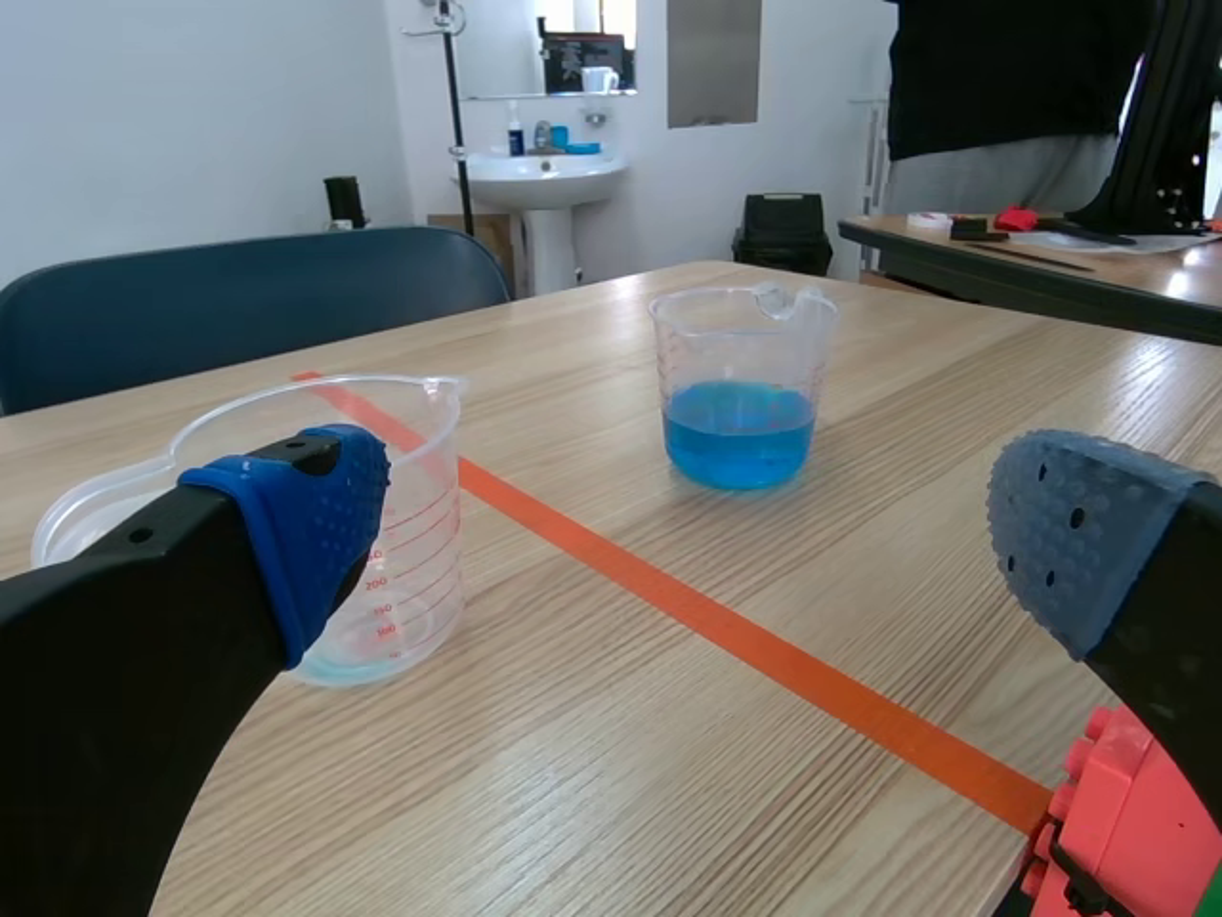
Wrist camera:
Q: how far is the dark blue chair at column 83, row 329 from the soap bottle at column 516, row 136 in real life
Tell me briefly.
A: 85.0 inches or so.
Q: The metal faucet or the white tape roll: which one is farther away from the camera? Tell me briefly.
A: The metal faucet, it's more distant.
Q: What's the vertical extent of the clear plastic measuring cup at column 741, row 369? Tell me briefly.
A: It stands 3.4 inches high.
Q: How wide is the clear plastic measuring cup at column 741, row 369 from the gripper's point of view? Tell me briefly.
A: Close to 3.0 inches.
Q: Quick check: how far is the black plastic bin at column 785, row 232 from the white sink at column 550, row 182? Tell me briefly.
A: I get 31.8 inches.
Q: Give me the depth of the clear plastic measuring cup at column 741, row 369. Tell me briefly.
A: About 13.6 inches from the camera.
